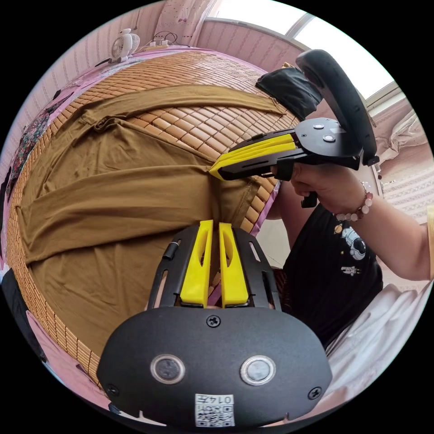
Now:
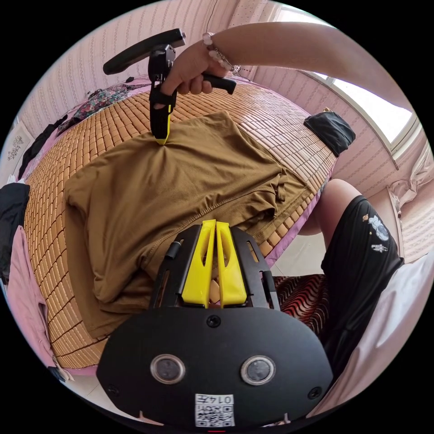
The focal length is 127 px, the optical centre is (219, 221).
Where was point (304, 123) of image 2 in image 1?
[257, 85]
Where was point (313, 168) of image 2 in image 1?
hidden
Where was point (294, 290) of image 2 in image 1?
hidden
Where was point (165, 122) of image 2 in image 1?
moved
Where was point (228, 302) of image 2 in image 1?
on the gripper
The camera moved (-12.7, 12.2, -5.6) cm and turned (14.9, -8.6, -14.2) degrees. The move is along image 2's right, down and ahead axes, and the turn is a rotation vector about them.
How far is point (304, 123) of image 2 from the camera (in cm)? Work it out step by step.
In image 1: (257, 85)
Lens distortion: too large to triangulate
Depth ~ 46.6 cm
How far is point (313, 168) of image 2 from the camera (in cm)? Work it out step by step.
In image 1: hidden, so can't triangulate
Depth ~ 31.5 cm
